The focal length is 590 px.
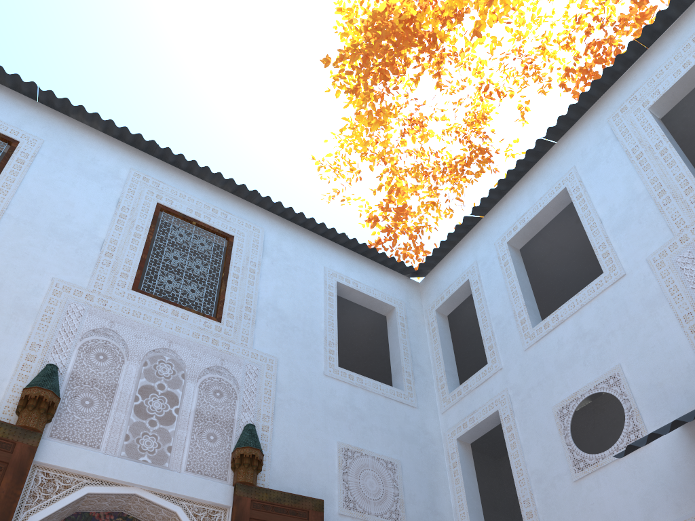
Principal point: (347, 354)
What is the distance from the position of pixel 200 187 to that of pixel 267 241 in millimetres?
715

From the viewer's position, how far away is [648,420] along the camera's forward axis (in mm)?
3341

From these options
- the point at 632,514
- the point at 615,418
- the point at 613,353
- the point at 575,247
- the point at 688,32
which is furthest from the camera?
the point at 615,418

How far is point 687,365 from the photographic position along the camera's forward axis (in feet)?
10.7

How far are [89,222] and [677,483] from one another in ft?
13.1

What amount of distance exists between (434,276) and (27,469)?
404cm

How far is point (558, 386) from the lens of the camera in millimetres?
4004

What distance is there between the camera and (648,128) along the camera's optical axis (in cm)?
406

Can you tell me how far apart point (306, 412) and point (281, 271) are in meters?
1.36

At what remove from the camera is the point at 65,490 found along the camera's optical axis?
305cm

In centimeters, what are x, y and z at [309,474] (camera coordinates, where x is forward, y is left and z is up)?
(395, 25, -80)

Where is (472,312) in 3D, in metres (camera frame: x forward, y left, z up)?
(6.44, -1.35, 0.46)

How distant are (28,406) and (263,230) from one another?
263 cm

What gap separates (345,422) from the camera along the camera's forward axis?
4397 millimetres

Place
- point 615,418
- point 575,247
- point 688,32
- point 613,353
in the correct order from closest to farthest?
point 613,353
point 688,32
point 575,247
point 615,418

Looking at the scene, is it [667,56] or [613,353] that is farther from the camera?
[667,56]

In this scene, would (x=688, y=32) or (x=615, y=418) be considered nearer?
(x=688, y=32)

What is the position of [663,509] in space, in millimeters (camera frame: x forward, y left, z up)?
(3097, -1646, -810)

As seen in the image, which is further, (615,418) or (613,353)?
(615,418)

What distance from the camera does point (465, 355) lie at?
23.0 feet

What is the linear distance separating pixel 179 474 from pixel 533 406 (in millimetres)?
2396

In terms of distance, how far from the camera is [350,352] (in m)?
6.91

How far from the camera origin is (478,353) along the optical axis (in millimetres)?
6984
